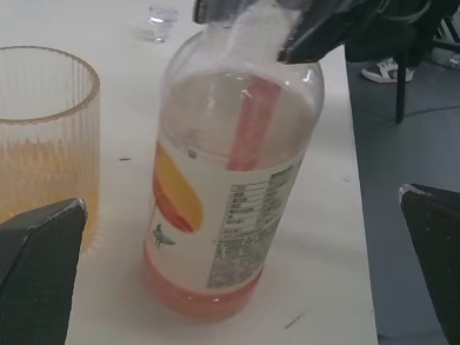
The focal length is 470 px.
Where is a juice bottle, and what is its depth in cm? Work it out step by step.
Position in the image: (239, 114)
Endpoints: (169, 65), (319, 114)
Size in the image = sqrt((319 - 169)^2 + (114 - 65)^2) = 158 px
Real size: about 6.0 cm
Depth = focal length * real size / size in the image = 470 * 6.0 / 158 = 17.8 cm
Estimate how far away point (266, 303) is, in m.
0.243
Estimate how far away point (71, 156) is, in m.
0.212
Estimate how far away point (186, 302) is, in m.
0.225
